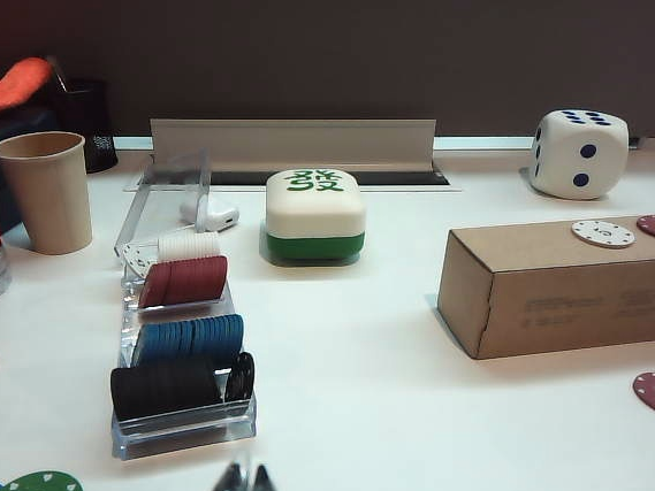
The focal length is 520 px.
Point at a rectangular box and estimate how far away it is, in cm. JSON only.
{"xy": [525, 288], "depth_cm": 32.3}
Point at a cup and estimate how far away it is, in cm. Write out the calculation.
Position in the image: (42, 163)
Edges: (36, 132), (46, 254)
Apparent span = √((46 − 36)² + (254 − 132)²) = 122 px
Actual span ≈ 10.7 cm
Depth = focal length × actual span / apparent span = 520 × 10.7 / 122 = 45.6 cm
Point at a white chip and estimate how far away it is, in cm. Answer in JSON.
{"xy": [600, 232], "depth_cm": 35.6}
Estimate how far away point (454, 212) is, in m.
0.552
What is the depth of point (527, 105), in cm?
69.1
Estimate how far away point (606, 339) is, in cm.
35.6
